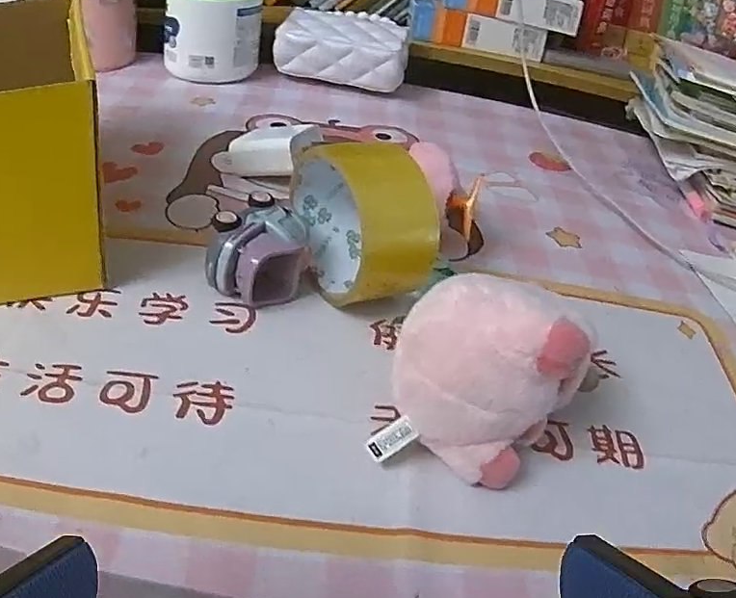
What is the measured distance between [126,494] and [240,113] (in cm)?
40.6

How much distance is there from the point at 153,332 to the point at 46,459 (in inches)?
3.70

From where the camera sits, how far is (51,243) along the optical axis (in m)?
0.338

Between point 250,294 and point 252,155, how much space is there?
6.01 inches

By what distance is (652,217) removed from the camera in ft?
1.852

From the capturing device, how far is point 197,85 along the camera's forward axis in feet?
2.098

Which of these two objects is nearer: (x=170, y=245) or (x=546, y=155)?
(x=170, y=245)

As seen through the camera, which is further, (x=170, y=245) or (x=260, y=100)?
(x=260, y=100)

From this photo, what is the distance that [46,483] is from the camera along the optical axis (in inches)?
10.34

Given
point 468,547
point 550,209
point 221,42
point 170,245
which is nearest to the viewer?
point 468,547

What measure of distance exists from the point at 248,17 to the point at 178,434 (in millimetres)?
458

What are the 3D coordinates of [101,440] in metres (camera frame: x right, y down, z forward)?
(-0.113, 0.059, 0.287)

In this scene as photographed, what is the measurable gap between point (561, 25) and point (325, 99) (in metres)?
0.277

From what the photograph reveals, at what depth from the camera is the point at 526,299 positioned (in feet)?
0.908

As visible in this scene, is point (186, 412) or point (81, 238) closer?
point (186, 412)

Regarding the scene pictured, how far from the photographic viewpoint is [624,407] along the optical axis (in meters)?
0.360

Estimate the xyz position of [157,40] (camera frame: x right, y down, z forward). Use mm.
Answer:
(-220, -281, 714)

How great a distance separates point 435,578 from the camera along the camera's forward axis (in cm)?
25.9

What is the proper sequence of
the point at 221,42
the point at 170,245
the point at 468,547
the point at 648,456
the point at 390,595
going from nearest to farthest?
the point at 390,595 → the point at 468,547 → the point at 648,456 → the point at 170,245 → the point at 221,42

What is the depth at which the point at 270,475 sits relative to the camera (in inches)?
11.33

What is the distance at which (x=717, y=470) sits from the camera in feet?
1.086

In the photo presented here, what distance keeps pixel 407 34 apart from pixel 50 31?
1.147 ft

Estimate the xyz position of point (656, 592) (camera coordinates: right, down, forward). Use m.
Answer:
(0.044, 0.043, 0.096)
